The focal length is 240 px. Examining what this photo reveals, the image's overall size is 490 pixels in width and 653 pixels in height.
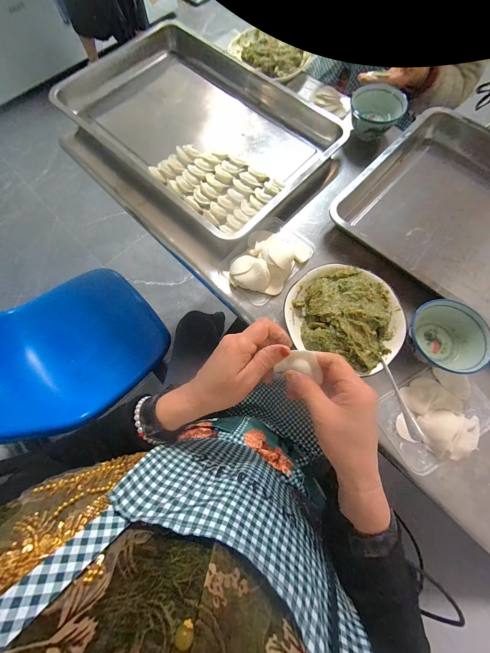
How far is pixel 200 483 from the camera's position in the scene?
0.819 ft

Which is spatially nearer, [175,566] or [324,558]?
[175,566]

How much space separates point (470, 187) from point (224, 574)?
79.9 centimetres

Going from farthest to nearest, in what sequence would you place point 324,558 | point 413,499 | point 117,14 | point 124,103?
point 117,14, point 124,103, point 413,499, point 324,558

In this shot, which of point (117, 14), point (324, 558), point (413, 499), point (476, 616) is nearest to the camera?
point (324, 558)

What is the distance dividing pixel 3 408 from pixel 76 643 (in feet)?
2.655

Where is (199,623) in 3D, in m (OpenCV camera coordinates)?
(-0.026, 0.171, 0.139)

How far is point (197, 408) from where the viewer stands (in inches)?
10.50

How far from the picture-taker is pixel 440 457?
0.364 m

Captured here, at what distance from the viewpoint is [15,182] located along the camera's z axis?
163.9 centimetres

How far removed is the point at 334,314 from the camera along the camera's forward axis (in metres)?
0.378

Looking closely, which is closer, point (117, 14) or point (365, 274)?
point (365, 274)

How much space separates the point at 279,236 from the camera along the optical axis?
1.623 feet

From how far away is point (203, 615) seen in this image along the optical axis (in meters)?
0.143

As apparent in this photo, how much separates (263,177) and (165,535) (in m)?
0.616

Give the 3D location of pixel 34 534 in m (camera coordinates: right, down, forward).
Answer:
(-0.151, 0.150, 0.174)

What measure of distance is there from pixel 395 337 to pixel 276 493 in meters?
0.302

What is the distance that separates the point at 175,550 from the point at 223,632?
2.31 inches

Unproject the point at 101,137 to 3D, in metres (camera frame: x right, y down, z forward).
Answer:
(-0.315, -0.414, 0.529)

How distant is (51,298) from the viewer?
31.13 inches

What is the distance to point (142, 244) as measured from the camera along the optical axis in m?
1.383

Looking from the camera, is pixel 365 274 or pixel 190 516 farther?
pixel 365 274

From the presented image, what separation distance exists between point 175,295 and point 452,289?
1143 mm
